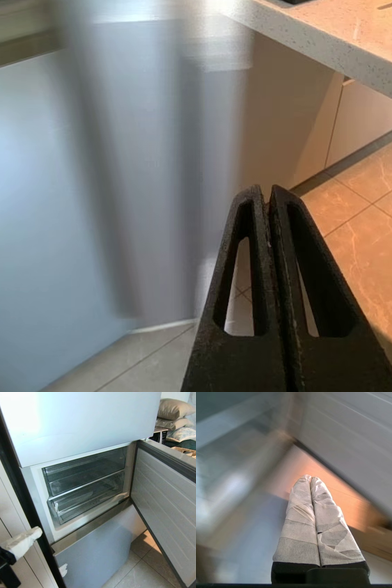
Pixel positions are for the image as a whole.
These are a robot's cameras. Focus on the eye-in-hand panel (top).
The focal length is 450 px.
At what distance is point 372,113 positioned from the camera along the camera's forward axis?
4.793 feet

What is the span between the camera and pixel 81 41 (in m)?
0.670

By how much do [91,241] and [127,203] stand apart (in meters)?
0.101

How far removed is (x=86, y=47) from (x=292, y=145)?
747mm

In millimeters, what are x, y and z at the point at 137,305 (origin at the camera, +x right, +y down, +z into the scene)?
(-142, 267, 1104)

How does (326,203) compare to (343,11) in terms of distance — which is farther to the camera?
(326,203)

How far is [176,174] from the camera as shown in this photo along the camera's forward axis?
94.2 cm

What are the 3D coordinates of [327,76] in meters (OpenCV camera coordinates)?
(0.355, -0.322, 1.197)

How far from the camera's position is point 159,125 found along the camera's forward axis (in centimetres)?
84.1

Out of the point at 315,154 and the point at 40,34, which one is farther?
the point at 315,154

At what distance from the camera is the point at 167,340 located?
3.788 feet

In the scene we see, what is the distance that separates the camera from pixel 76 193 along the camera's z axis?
80.8cm

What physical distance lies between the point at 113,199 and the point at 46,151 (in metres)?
0.179

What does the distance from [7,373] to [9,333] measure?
123 mm

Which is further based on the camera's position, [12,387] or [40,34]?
[12,387]

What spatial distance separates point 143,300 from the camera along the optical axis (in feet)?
3.655

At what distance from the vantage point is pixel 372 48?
513 mm

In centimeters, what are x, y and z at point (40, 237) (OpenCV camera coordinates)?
(-27.2, 7.4, 81.0)

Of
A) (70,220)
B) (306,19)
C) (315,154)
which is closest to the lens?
(306,19)

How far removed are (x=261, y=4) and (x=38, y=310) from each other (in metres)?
0.698

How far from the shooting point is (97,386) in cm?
107.8

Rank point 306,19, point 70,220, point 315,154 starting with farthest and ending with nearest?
point 315,154 > point 70,220 > point 306,19

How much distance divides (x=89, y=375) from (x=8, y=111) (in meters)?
0.708
